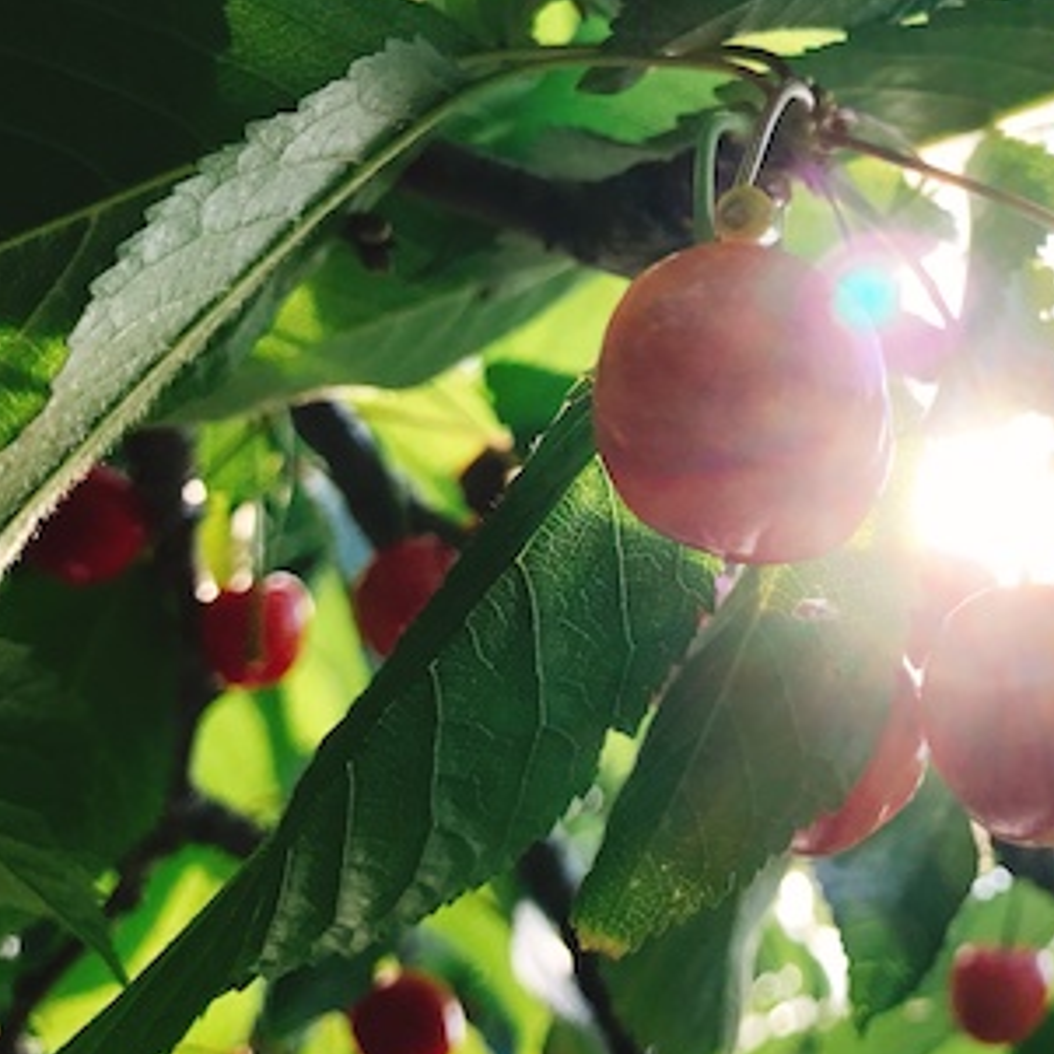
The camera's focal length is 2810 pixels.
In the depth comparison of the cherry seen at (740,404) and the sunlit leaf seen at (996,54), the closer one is the cherry.
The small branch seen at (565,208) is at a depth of 24.7 centimeters.
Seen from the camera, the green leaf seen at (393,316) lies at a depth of 27.7 centimeters.
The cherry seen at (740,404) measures 2.0 centimeters across.
